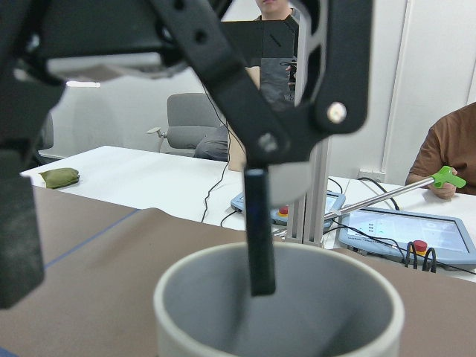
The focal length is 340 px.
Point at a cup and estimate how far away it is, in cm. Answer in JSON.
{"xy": [332, 306], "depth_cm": 15.2}
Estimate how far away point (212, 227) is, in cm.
72.7
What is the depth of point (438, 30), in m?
2.039
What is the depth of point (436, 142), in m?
1.378
